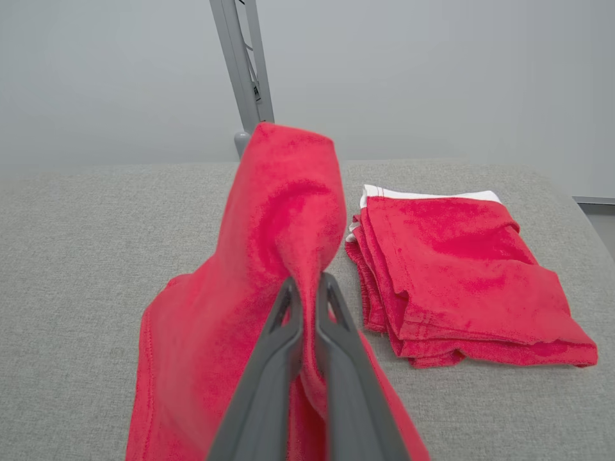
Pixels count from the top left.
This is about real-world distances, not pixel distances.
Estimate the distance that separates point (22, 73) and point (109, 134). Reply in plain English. roughly 178 mm
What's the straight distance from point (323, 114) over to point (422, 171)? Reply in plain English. Roughly 322 mm.
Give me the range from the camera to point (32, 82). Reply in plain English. Point (32, 82) sits about 623 mm away.
